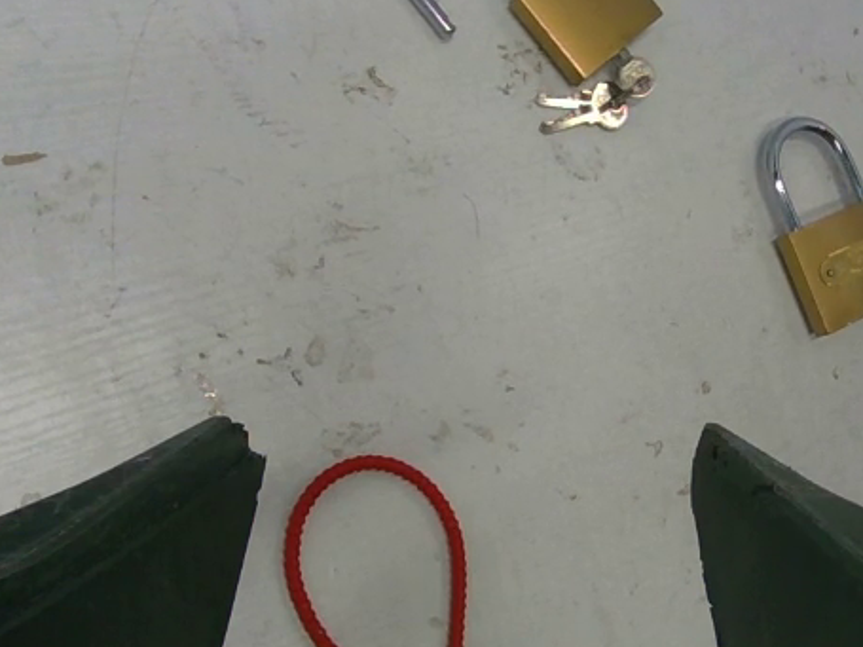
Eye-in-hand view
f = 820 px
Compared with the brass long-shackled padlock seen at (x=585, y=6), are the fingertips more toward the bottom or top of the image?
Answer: bottom
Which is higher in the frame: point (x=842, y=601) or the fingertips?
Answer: the fingertips
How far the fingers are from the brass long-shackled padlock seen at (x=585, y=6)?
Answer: about 10 in
